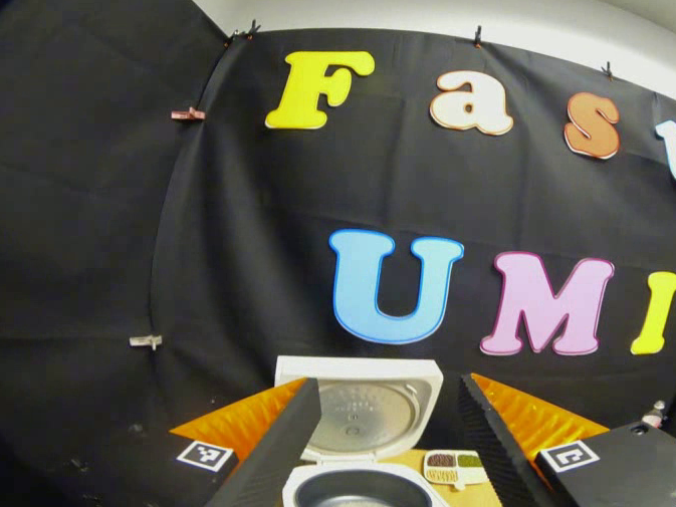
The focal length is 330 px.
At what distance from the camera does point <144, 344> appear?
752mm
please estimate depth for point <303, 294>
820mm
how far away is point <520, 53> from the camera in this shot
715mm
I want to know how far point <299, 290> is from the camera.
822mm
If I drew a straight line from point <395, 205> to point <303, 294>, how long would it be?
348mm
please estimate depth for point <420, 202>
773mm
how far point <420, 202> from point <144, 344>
876mm
